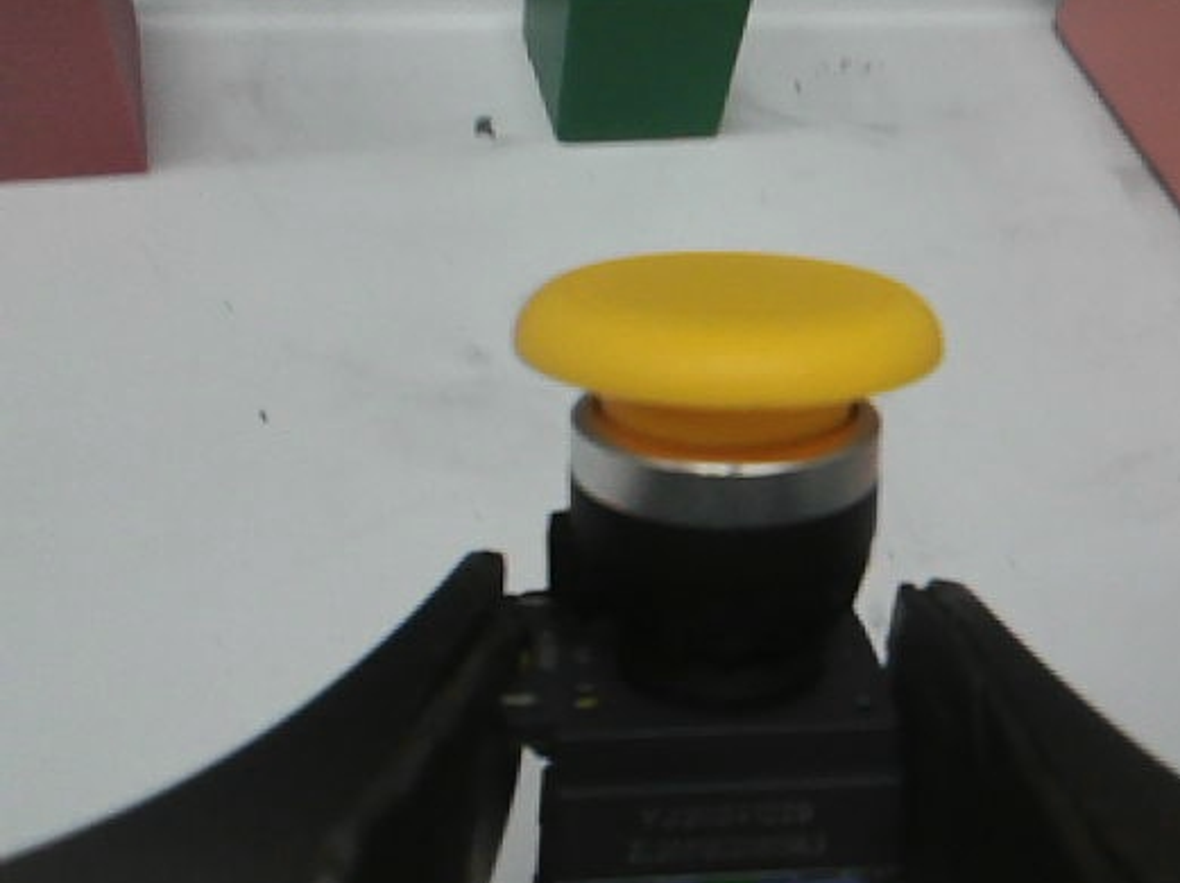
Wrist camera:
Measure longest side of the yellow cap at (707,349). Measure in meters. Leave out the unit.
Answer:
0.041
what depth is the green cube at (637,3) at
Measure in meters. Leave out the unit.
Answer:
0.281
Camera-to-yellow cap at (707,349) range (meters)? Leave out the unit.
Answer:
0.098
